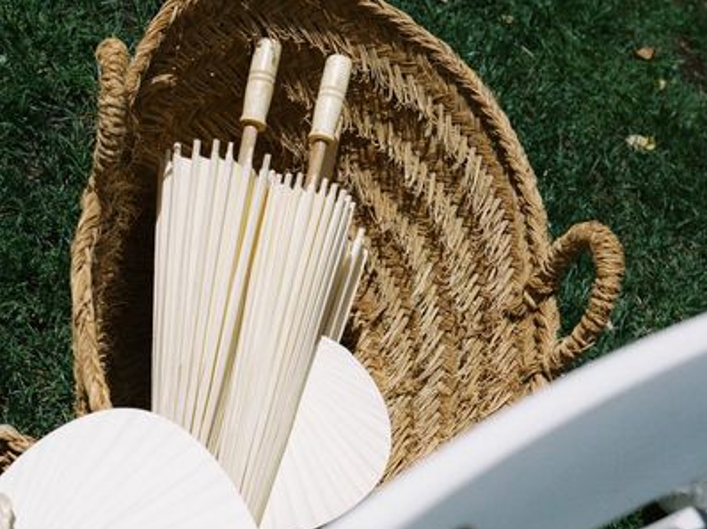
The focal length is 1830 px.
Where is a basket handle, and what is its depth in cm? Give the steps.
Position in the image: (111, 103)
Edge pixels: (100, 180), (114, 38)
Apparent size = sqrt((114 - 100)^2 + (180 - 38)^2) = 143 px
Actual size ≈ 11.6 cm
Depth = focal length * actual size / apparent size = 1830 * 11.6 / 143 = 148.4 cm
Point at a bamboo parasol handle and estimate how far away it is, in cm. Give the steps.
Position in the image: (327, 116)
Edge pixels: (309, 187), (340, 55)
Apparent size = sqrt((340 - 309)^2 + (187 - 55)^2) = 136 px
Actual size ≈ 12.2 cm
Depth = focal length * actual size / apparent size = 1830 * 12.2 / 136 = 164.2 cm
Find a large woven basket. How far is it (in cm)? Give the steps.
Position in the image: (397, 169)
Edge pixels: (98, 57), (594, 334)
Apparent size = sqrt((594 - 98)^2 + (334 - 57)^2) = 568 px
Actual size ≈ 52.9 cm
Depth = focal length * actual size / apparent size = 1830 * 52.9 / 568 = 170.4 cm
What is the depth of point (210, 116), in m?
1.750
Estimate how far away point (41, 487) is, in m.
1.427
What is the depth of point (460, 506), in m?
0.927
